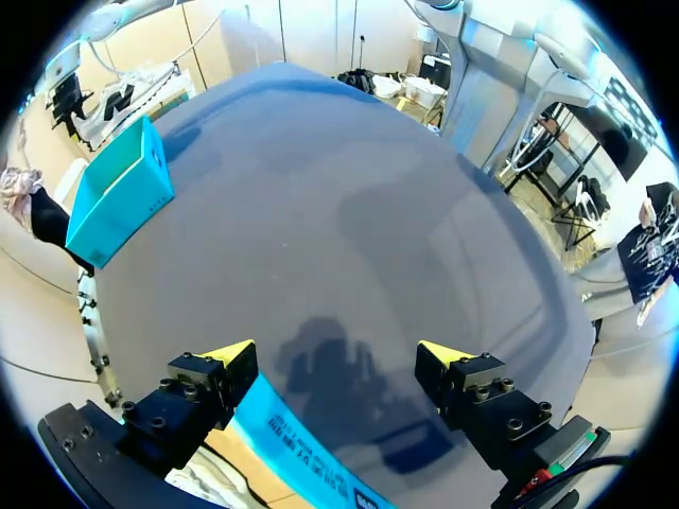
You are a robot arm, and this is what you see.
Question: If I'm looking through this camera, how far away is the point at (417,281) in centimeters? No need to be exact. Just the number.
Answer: 34

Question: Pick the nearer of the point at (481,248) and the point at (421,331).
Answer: point at (421,331)

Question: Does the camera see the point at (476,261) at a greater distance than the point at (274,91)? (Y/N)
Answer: N

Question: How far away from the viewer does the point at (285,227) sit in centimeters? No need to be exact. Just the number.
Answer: 37

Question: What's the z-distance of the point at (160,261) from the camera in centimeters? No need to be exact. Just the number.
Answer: 35

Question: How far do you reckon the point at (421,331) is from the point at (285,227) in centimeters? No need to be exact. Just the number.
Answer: 28

